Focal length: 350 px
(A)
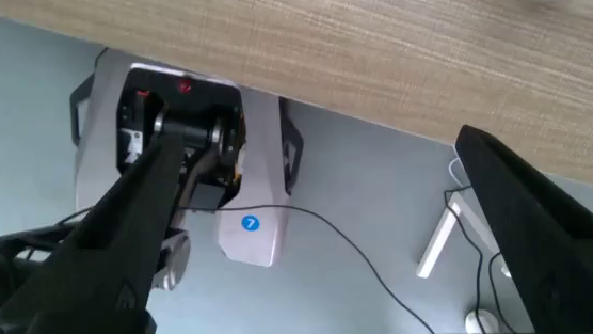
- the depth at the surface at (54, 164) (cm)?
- Roughly 115.9 cm
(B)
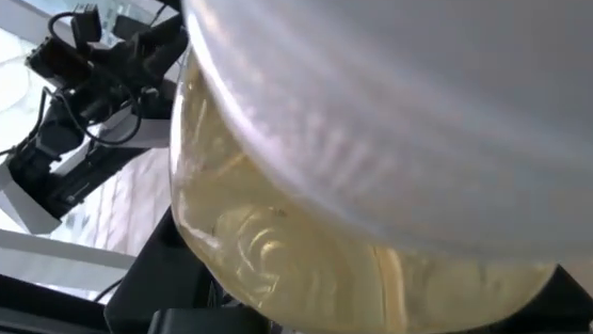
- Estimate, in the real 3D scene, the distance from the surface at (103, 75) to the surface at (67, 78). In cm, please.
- Roughly 4.8 cm
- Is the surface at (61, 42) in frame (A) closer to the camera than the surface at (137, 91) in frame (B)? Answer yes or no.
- No
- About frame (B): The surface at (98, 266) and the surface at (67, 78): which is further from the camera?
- The surface at (98, 266)
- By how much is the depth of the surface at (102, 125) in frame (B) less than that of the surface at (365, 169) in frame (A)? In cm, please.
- 57.2 cm
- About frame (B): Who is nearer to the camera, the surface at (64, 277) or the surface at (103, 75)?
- The surface at (103, 75)
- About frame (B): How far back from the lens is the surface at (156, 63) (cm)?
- Roughly 53.2 cm
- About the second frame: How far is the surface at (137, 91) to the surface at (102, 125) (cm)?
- Roughly 8.1 cm
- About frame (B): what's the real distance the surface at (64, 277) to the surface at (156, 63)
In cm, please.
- Roughly 177.7 cm
